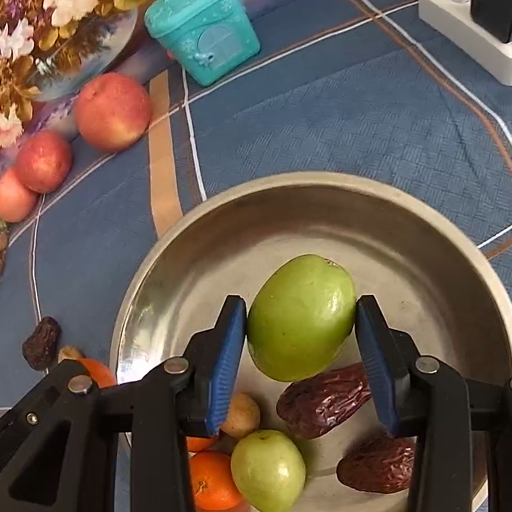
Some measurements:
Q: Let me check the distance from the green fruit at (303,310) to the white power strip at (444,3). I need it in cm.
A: 26.1 cm
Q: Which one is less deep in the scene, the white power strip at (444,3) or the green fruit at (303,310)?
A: the green fruit
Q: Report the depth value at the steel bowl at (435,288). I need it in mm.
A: 158 mm
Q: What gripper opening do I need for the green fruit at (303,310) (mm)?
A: 35 mm
